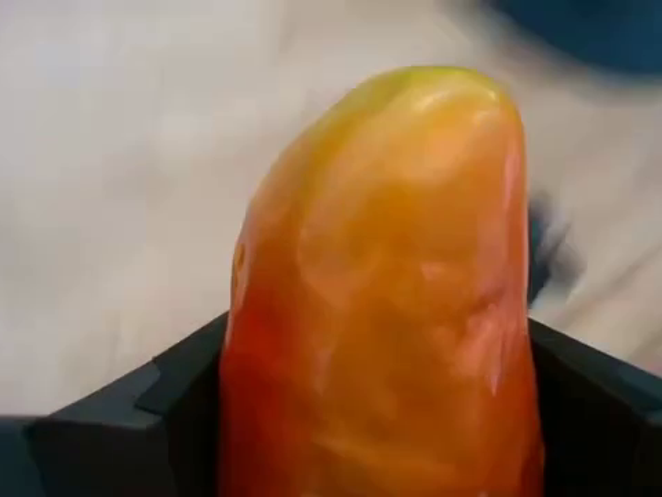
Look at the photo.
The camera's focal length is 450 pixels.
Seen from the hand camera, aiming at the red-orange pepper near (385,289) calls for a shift up.
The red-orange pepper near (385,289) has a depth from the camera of 0.066 metres.
